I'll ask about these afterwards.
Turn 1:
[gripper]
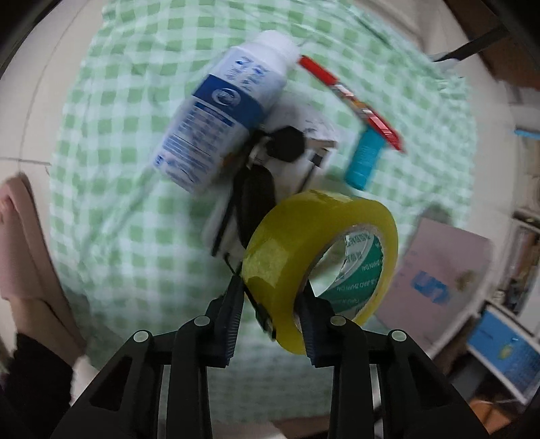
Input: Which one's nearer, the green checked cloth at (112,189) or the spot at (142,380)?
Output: the spot at (142,380)
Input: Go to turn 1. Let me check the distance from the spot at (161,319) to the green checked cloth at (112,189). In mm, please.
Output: 153 mm
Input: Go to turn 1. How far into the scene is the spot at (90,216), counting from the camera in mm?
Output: 159 mm
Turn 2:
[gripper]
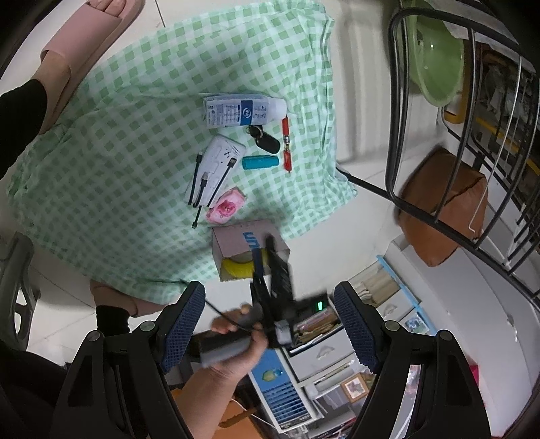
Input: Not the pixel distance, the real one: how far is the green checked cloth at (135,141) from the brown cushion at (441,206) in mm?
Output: 504 mm
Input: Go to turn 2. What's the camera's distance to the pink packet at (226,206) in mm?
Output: 399 mm
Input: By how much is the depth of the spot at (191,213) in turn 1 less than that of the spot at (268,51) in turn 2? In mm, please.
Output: 53 mm
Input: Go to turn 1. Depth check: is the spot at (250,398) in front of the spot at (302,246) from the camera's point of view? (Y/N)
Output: N
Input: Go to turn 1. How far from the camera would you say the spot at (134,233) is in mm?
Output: 174 mm
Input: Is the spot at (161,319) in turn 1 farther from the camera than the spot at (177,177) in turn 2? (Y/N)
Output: N
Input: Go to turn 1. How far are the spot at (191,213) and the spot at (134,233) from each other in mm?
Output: 63 mm
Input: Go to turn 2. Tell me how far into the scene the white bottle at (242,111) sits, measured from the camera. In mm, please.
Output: 261 mm
